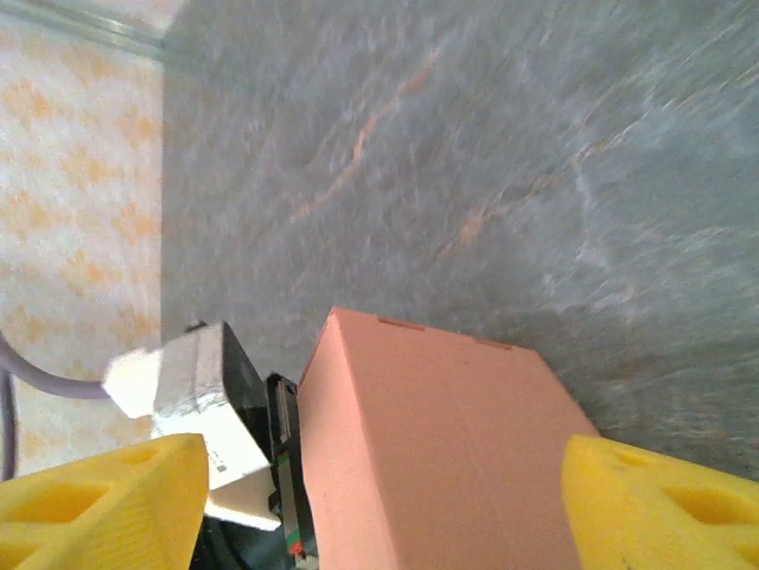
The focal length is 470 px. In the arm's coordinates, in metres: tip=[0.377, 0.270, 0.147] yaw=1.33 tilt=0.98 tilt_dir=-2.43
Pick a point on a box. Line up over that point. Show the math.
Box: at (439, 451)
Where the gripper would land: (647, 385)
Offset right in the image ~ -0.017 m
Offset up in the image ~ -0.010 m
Image right, in the arm's axes = (cos(yaw), sin(yaw)) = (cos(1.33), sin(1.33)) = (0.238, 0.971)
Image up, in the arm's axes = (-sin(yaw), cos(yaw)) = (-0.971, 0.238)
Move = offset right * image right + offset up * image up = -0.017 * (0.238, 0.971) + (-0.010) * (-0.971, 0.238) = (0.006, -0.019) m
Target = tip + move = (0.377, 0.270) + (0.006, -0.019) = (0.383, 0.251) m
Length of the move = sqrt(0.006**2 + (-0.019)**2) = 0.01992 m
Lined up to begin with (within 0.02 m)? 0.01992 < 0.02, so yes
